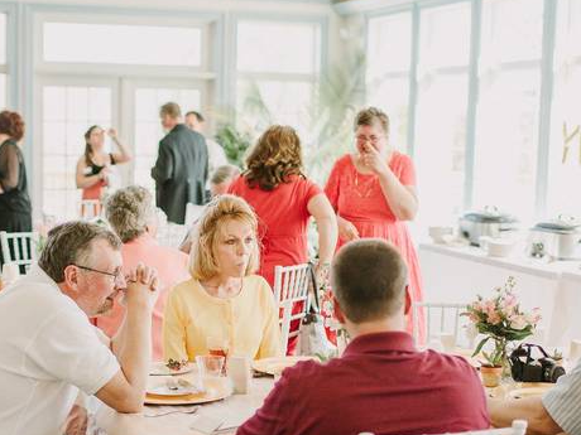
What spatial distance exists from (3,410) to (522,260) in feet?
14.8

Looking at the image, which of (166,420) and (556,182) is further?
(556,182)

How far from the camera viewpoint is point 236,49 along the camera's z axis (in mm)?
10088

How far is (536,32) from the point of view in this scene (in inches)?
304

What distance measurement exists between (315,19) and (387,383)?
27.8ft

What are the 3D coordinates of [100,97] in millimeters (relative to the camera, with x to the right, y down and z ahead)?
(-1780, -1123, 9880)

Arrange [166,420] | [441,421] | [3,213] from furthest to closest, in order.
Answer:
[3,213] > [166,420] > [441,421]

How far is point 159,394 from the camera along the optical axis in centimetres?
286

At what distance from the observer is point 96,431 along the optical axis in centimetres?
290

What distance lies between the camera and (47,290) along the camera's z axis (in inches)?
105

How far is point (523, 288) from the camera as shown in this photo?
251 inches

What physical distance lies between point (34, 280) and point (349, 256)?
3.06ft

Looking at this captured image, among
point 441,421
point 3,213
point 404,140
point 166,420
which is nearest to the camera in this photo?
point 441,421

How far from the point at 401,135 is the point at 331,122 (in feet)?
2.48

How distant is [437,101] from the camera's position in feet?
29.3

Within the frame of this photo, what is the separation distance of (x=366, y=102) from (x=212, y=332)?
6.54 meters

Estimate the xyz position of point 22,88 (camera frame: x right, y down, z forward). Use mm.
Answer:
(-2439, -1171, 9560)

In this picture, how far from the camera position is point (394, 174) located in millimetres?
5234

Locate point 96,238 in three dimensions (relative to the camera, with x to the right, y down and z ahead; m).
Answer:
(-0.51, 0.06, 2.78)

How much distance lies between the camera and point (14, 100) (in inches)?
377

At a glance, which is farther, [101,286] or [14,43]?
[14,43]

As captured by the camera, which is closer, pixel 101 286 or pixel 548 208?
pixel 101 286

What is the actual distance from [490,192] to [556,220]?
1537mm
